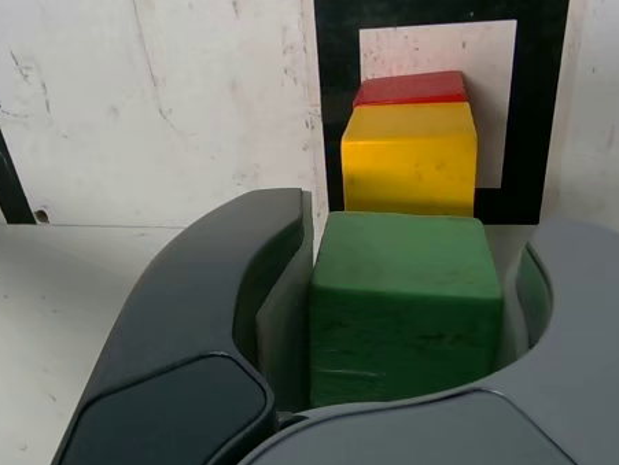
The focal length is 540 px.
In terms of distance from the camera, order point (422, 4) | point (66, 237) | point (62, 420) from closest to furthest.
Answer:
point (422, 4) → point (66, 237) → point (62, 420)

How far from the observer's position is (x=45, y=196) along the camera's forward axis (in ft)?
0.951

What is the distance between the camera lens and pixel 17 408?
381mm

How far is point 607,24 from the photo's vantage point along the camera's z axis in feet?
0.678

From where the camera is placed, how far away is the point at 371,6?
21.9cm

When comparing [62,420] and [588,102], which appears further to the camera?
[62,420]

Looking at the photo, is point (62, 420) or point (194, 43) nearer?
point (194, 43)

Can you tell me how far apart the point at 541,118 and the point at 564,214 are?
4.6 centimetres

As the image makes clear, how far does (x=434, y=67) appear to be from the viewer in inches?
8.85

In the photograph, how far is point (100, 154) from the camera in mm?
271

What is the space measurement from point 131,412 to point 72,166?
241 mm

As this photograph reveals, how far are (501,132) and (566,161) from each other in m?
0.030

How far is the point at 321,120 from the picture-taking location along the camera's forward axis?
243 millimetres

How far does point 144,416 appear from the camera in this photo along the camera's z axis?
0.218ft

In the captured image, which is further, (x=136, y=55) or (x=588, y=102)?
(x=136, y=55)

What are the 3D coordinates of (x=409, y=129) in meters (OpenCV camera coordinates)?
(0.031, -0.032, 0.169)

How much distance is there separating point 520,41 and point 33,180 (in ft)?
0.809

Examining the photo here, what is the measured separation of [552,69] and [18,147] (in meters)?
0.257

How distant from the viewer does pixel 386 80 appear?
0.224 m

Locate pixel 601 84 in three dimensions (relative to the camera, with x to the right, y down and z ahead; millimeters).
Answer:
(115, -58, 217)

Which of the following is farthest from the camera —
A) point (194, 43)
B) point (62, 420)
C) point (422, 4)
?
point (62, 420)

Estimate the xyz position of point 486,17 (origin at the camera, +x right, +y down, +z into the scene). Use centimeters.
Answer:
(6.8, -8.3, 21.3)

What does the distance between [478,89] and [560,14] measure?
3.9 centimetres
